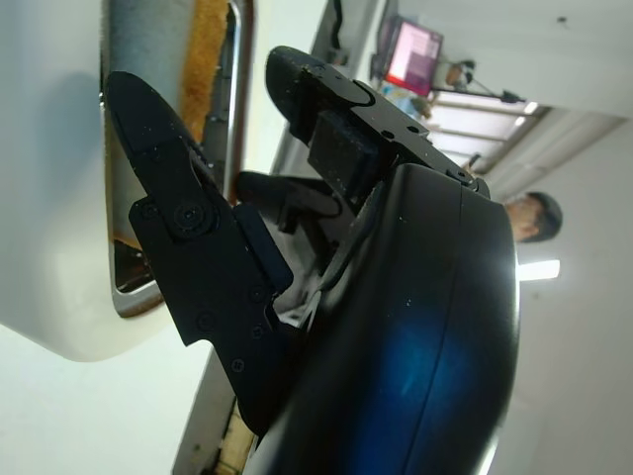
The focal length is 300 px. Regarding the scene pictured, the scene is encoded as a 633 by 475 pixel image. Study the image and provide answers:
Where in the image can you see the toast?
(203, 59)

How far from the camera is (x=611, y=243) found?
100.98 inches

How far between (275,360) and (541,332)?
3661 mm

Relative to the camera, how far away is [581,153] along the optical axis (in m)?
3.085

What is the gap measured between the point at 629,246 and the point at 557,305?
0.756 m

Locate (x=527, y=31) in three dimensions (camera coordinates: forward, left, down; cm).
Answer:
(232.5, -178.1, -161.1)

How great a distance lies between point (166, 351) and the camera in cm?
43.8

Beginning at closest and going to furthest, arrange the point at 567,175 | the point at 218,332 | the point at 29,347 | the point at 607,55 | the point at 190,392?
1. the point at 218,332
2. the point at 29,347
3. the point at 190,392
4. the point at 607,55
5. the point at 567,175

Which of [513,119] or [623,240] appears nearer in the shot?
[623,240]

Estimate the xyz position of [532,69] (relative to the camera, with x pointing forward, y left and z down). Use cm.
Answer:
(261.3, -203.2, -145.3)

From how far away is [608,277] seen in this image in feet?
8.219

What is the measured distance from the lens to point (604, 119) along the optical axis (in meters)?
2.798

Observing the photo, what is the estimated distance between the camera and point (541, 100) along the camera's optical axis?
9.402ft

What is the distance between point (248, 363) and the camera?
2.67 inches

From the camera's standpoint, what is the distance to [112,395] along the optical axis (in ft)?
1.148

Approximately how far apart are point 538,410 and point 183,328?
365.5 centimetres

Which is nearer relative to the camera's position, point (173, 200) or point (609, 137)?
point (173, 200)

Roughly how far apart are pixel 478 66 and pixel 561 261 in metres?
2.032
